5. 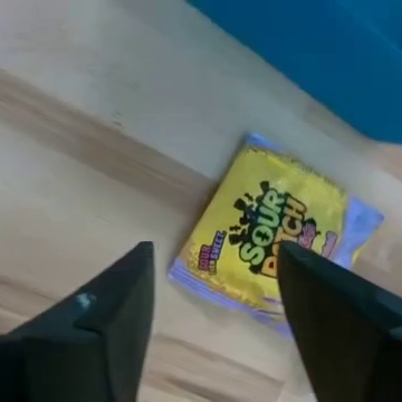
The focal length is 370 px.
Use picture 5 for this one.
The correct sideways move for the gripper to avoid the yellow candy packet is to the left.
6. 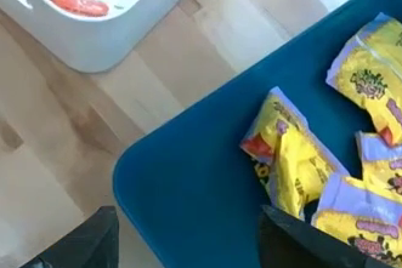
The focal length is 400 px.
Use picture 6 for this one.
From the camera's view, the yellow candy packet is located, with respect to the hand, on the right.
